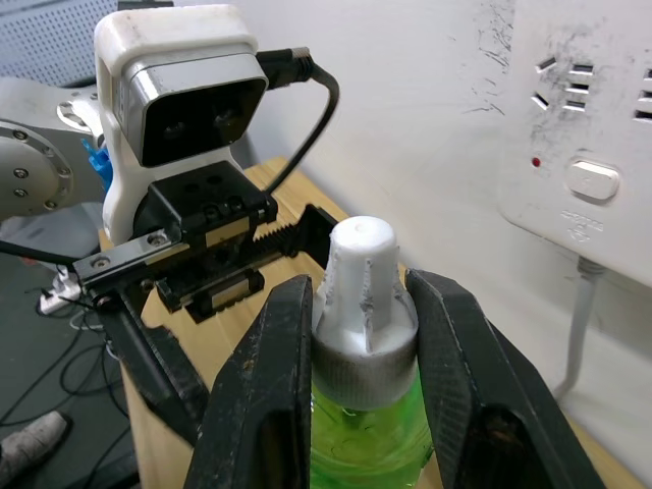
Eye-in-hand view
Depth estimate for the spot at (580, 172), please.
16.1 centimetres.
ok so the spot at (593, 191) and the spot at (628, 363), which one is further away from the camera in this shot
The spot at (628, 363).
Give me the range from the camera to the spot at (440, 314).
7.8 centimetres.
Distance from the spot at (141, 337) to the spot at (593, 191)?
17.7 centimetres.
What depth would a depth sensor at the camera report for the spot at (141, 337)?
12.3 centimetres.
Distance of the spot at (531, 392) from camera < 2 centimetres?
No.
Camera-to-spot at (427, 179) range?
34.1 centimetres.
